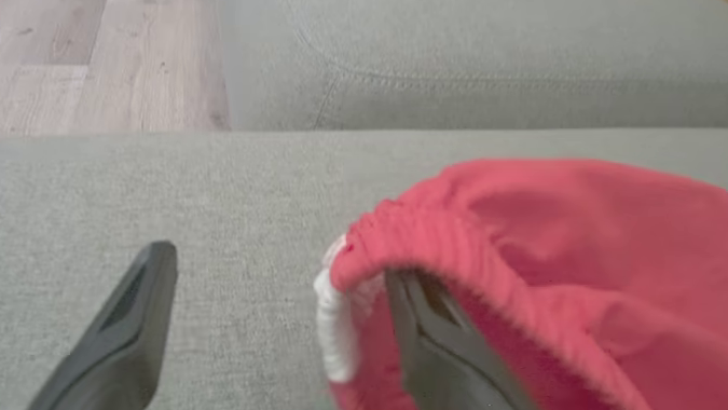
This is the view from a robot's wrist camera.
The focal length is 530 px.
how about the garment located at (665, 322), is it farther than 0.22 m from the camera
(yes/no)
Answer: No
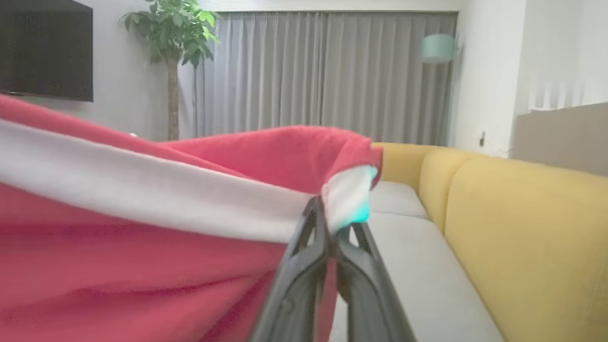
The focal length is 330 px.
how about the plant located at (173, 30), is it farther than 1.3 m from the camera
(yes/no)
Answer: Yes
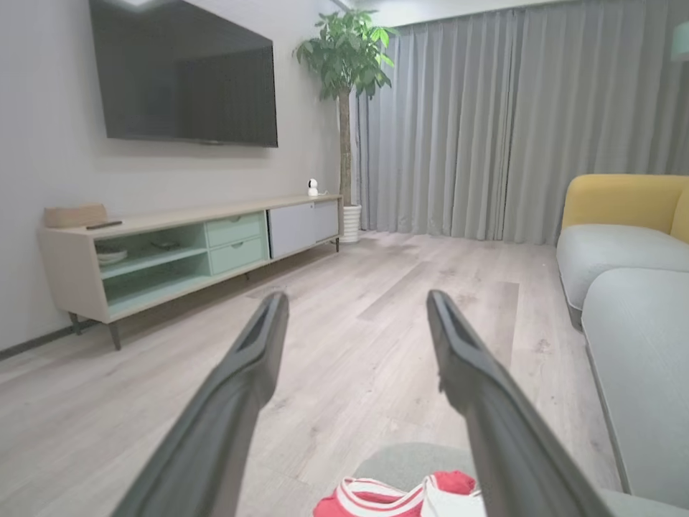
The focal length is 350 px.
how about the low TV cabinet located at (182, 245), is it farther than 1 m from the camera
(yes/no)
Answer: Yes
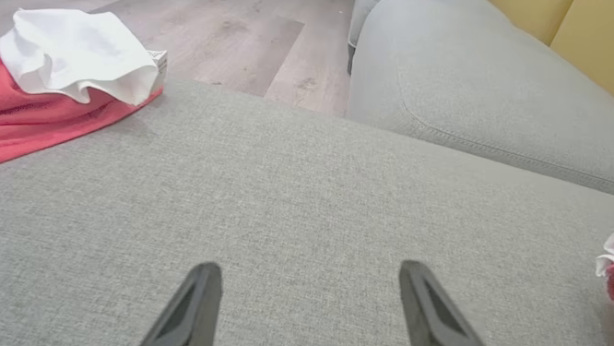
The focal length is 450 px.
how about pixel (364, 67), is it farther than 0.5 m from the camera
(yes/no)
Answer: Yes
